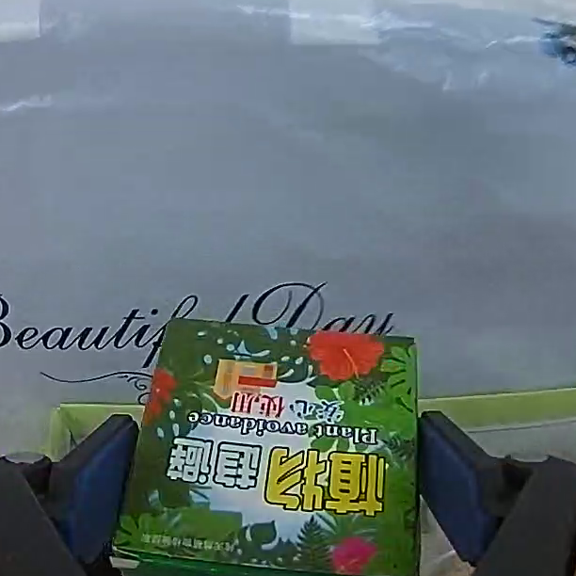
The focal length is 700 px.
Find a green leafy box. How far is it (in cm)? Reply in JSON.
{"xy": [273, 474], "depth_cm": 12.9}
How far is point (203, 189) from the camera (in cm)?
23.2
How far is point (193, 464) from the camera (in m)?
0.130
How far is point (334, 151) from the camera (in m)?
0.232
